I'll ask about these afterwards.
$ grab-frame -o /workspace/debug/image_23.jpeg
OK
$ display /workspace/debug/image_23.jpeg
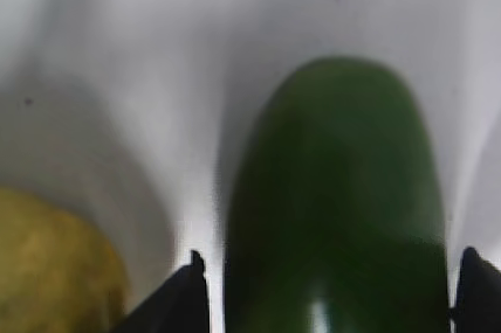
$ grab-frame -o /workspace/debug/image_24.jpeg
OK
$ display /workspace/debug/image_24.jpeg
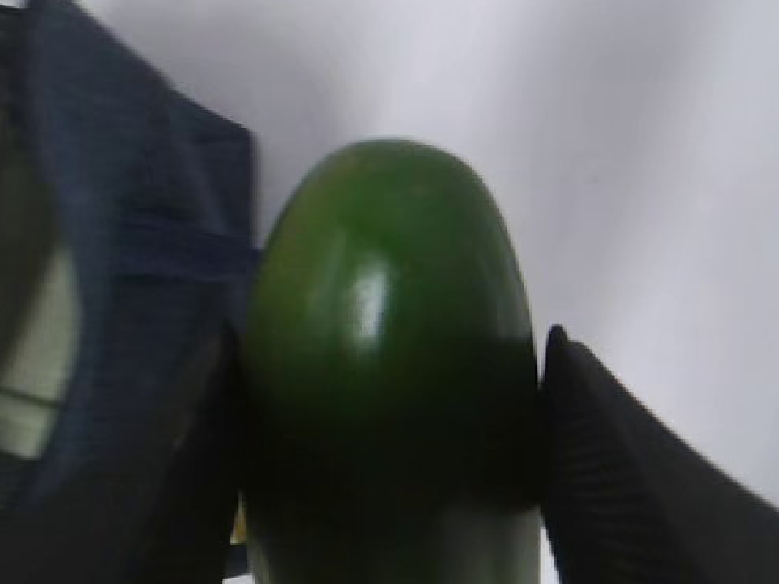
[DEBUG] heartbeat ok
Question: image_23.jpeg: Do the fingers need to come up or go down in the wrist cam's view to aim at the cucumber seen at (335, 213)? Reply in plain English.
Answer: Up, in its own frame.

